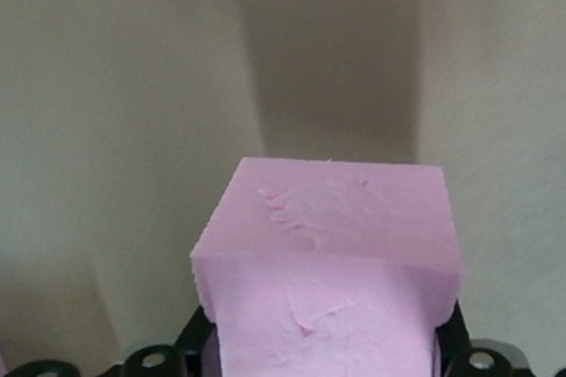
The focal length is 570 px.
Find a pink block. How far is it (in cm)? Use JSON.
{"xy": [326, 260], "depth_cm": 12.4}
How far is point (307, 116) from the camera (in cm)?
23.7
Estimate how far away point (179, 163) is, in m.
0.25
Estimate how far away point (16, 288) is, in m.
0.30
